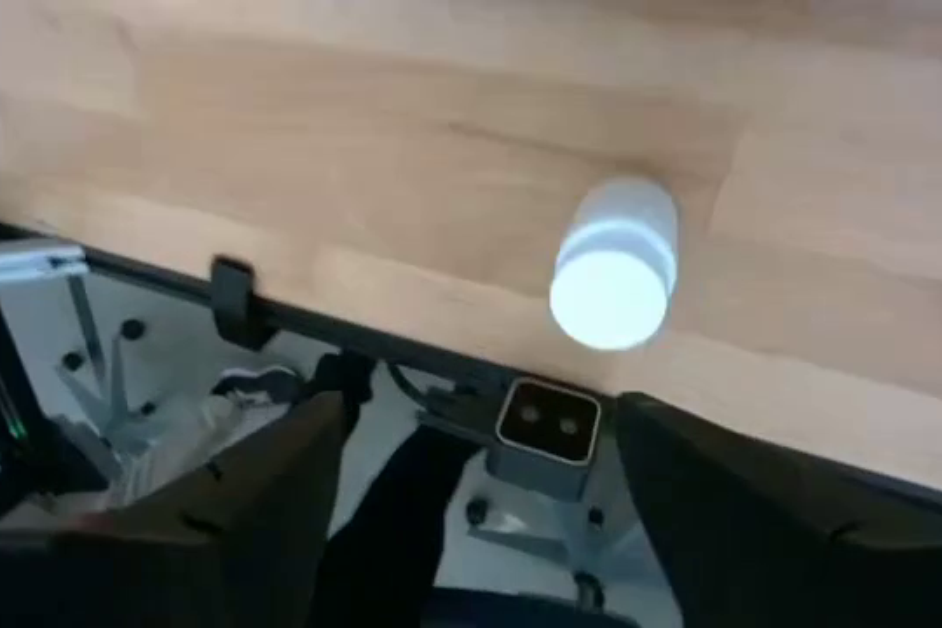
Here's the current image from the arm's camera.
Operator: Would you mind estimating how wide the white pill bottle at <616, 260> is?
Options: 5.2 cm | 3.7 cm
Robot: 3.7 cm
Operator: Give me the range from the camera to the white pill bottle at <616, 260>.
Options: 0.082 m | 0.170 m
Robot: 0.170 m
